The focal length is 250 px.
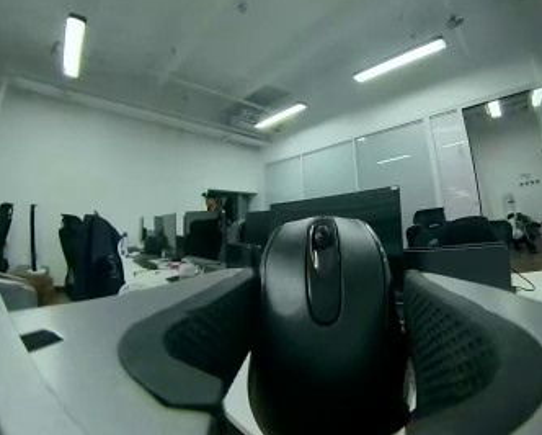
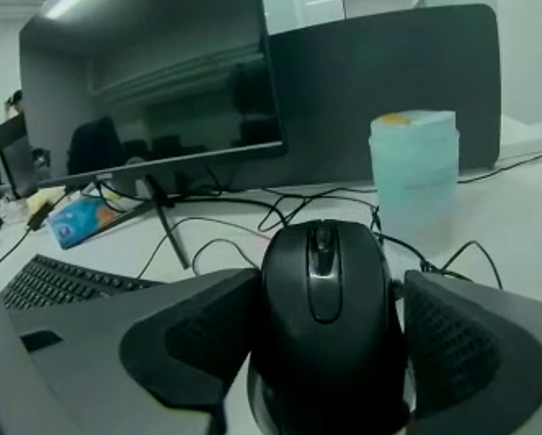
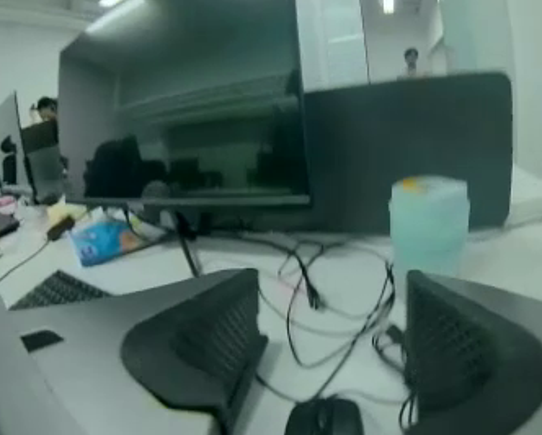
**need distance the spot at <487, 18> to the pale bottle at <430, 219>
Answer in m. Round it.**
~2.7 meters

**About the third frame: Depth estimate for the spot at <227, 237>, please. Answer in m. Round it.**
Somewhere near 0.6 meters.

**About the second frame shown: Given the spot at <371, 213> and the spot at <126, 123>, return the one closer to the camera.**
The spot at <371, 213> is closest.

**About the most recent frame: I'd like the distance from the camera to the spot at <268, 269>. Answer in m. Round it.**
It's roughly 0.4 meters from the lens.

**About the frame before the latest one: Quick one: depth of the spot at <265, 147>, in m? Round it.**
It's 0.3 meters away.

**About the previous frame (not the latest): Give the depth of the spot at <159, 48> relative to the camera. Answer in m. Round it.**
0.3 meters.

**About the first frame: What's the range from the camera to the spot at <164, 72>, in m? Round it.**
Roughly 3.9 meters.

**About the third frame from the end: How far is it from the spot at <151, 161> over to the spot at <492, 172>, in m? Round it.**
Looks like 6.1 meters.

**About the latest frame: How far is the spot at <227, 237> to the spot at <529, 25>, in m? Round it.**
That's roughly 2.3 meters.

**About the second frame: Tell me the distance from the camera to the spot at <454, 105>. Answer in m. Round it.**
Estimated at 0.3 meters.

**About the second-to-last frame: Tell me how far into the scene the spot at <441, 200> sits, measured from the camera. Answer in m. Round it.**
That's 0.2 meters.

